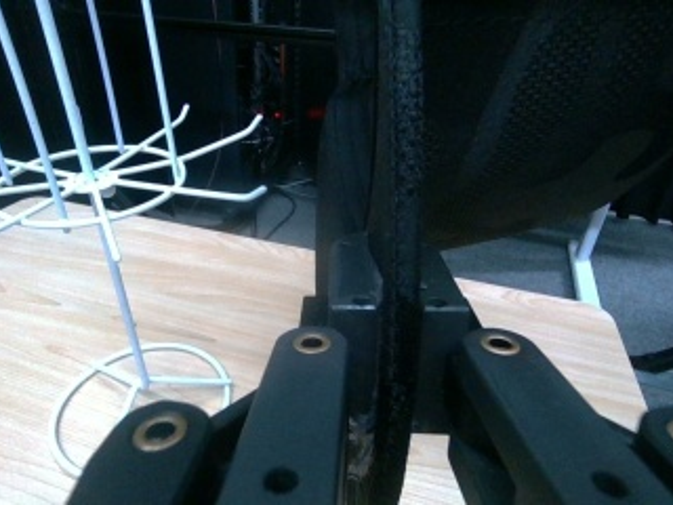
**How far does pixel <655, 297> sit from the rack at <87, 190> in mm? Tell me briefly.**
Somewhere around 1839 mm.

